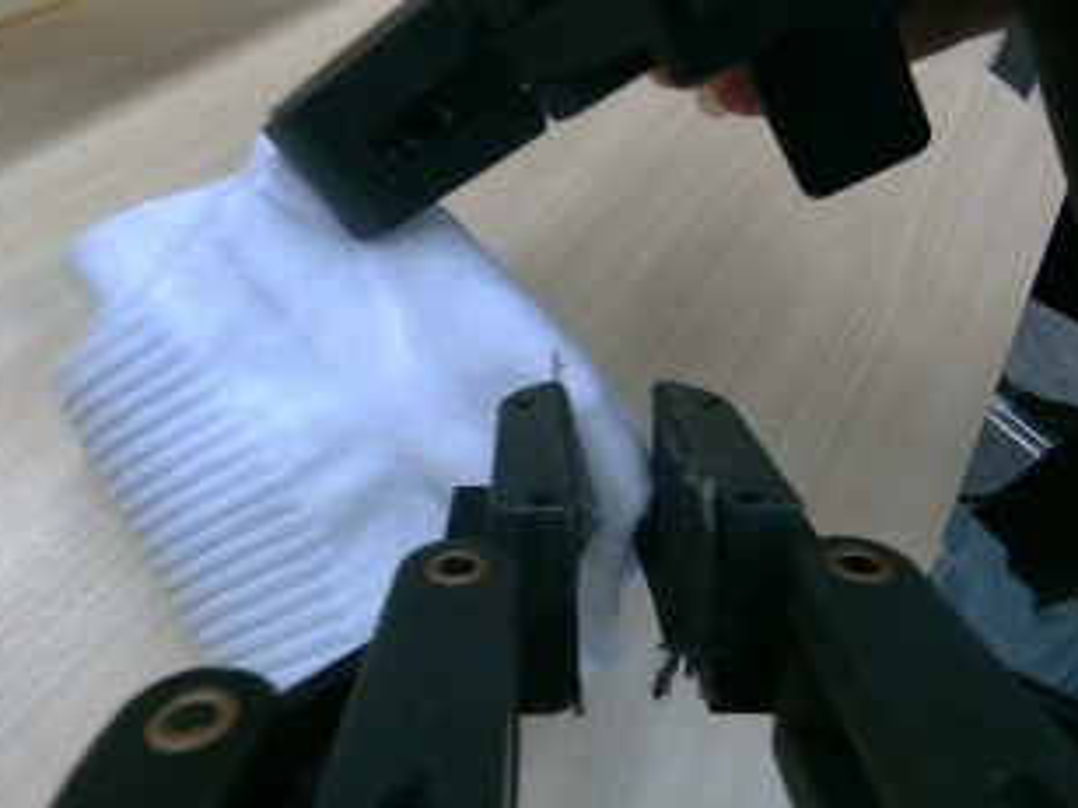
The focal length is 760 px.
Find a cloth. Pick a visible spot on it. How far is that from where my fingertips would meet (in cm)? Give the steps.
Where the fingertips would meet: pixel (614, 442), depth: about 11.4 cm
Cloth: pixel (299, 362), depth: about 10.3 cm
Ahead = object depth - fingertip depth = 10.3 - 11.4 = -1.1 cm
Right of the fingertips: about -4.4 cm
Down from the fingertips: about -1.2 cm
Distance = sqrt(ahead^2 + right^2 + down^2) = sqrt((-1.1)^2 + (-4.4)^2 + (-1.2)^2) = 4.7 cm
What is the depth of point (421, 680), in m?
0.054
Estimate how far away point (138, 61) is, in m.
0.183
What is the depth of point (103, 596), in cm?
13.5
